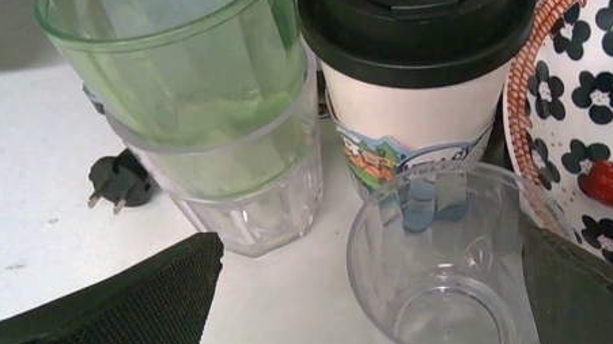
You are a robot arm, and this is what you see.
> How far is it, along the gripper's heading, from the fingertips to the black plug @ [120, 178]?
around 9.0 cm
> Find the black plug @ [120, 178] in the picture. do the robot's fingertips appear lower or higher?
lower
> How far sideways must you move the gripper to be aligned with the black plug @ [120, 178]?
left by 12.0 cm
